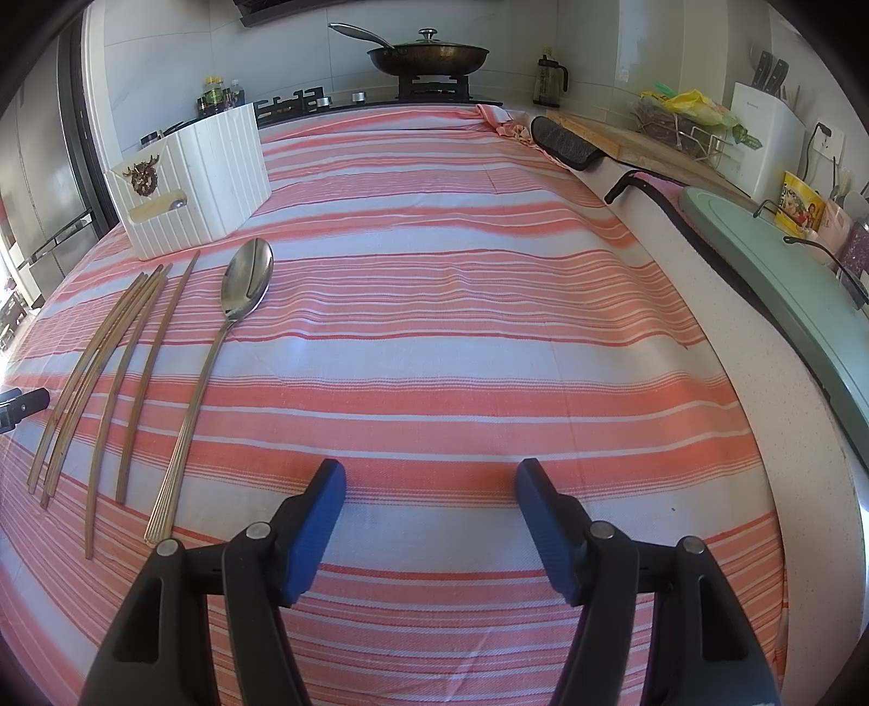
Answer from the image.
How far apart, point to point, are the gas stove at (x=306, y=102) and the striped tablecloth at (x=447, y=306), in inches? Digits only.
37.4
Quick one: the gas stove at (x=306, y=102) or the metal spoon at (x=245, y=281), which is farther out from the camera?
gas stove
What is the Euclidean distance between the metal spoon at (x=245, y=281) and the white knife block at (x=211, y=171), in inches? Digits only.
5.8
